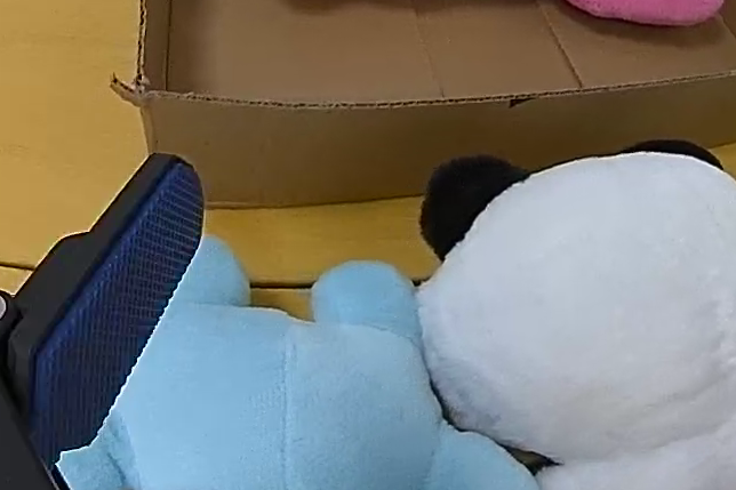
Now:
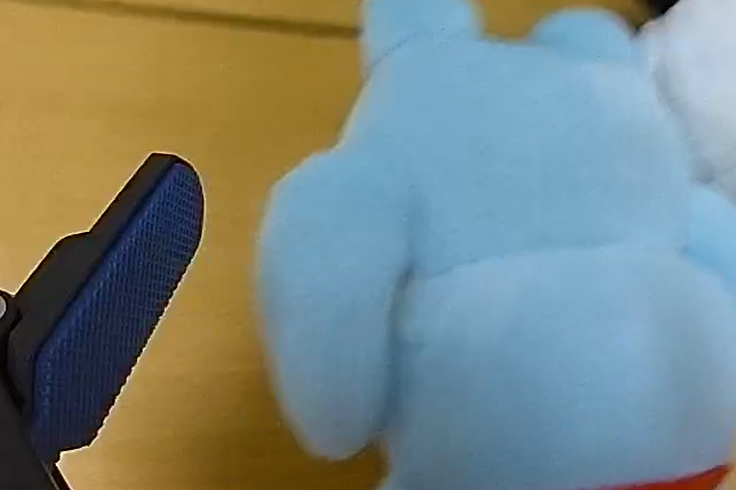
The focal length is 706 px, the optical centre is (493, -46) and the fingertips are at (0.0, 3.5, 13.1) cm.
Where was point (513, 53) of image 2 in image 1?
[248, 319]
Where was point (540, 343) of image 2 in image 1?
out of view
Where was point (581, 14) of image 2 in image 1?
[358, 267]
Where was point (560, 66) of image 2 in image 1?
[279, 335]
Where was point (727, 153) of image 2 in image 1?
[490, 403]
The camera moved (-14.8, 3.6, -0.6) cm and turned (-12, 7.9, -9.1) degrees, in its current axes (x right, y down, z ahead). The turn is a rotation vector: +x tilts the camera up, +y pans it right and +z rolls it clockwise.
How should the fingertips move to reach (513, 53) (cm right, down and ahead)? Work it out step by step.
Match in image 1: (248, 319)
Lens distortion: too large to triangulate
Depth by eye ≈ 21.8 cm
Right of the camera = (x - centre x) · depth / focal length = (513 - 493) · 21.8 / 706 = 0.6 cm
Down from the camera = (y - centre y) · depth / focal length = (53 - (-46)) · 21.8 / 706 = 3.1 cm
Offset = (right, down, depth) - fingertips = (0.6, 3.1, 21.8) - (0.0, 3.5, 13.1) = (0.6, -0.4, 8.7) cm
Would the fingertips close on that exact spot? no
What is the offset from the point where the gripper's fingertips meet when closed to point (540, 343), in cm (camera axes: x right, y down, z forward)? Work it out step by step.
Match in image 1: out of view, so can't triangulate
Depth by eye ≈ 15.1 cm
Right of the camera ≈ 1.1 cm
Down from the camera ≈ 9.3 cm
Offset = (right, down, depth) - fingertips = (1.1, 9.3, 15.1) - (0.0, 3.5, 13.1) = (1.1, 5.8, 2.0) cm
Would the fingertips close on that exact spot? no
